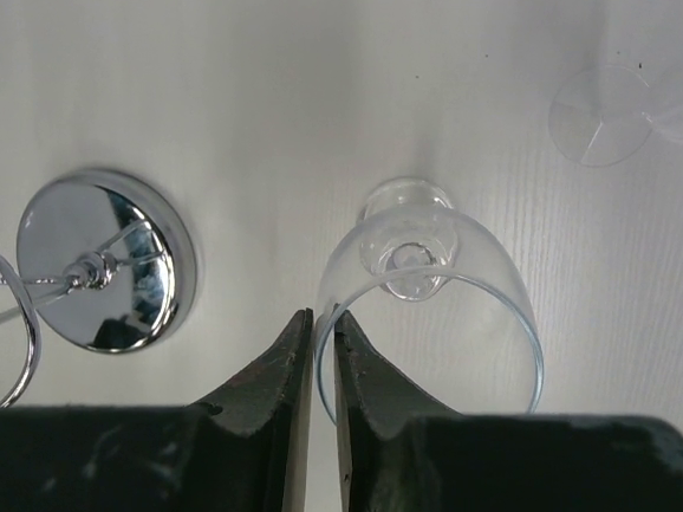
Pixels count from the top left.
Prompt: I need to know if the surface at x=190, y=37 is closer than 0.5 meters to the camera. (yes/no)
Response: Yes.

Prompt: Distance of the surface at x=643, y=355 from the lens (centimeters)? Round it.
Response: 31 centimeters.

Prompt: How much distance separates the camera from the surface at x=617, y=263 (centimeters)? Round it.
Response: 30 centimeters.

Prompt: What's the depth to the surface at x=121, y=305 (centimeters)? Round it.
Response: 35 centimeters.

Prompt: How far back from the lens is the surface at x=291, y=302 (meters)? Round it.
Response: 0.34 meters.

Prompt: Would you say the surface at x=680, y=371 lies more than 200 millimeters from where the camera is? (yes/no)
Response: Yes.

